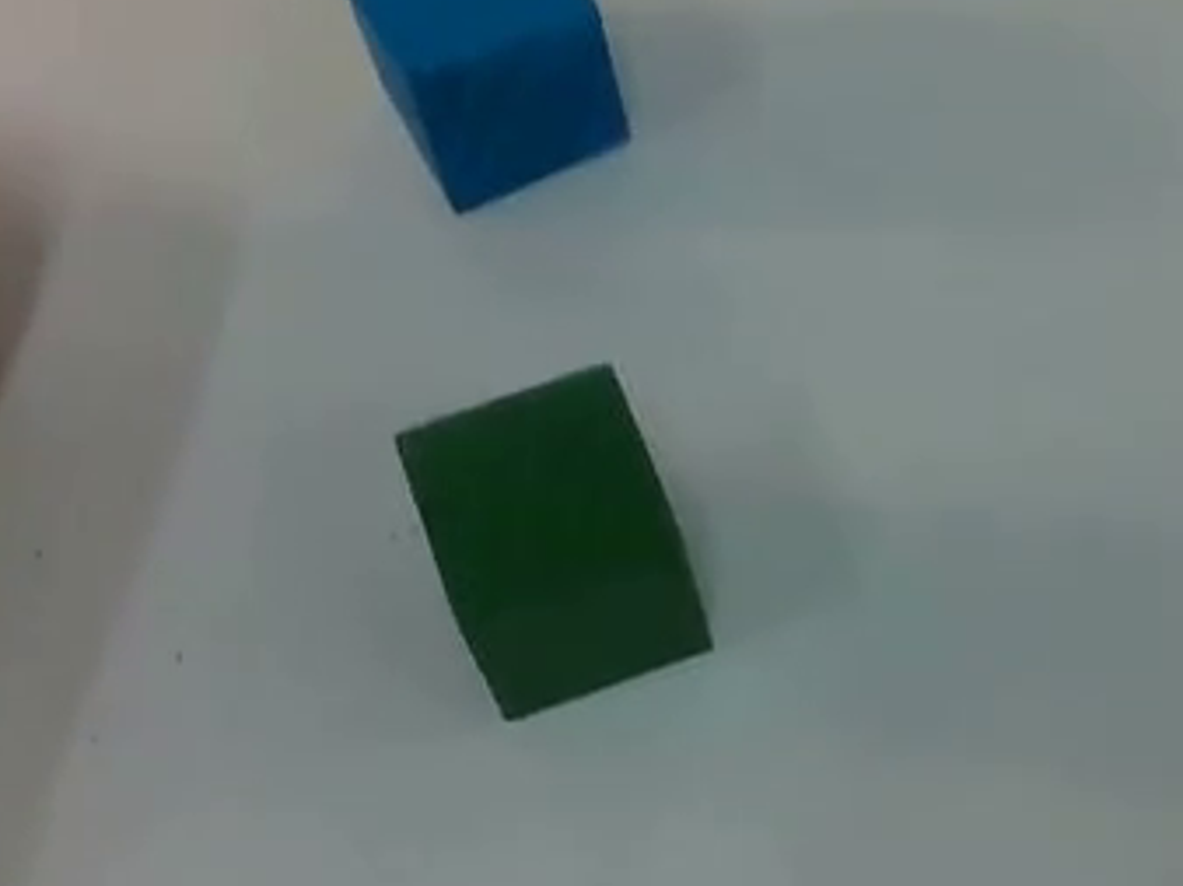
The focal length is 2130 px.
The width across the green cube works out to 49 millimeters.
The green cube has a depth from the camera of 433 millimeters.
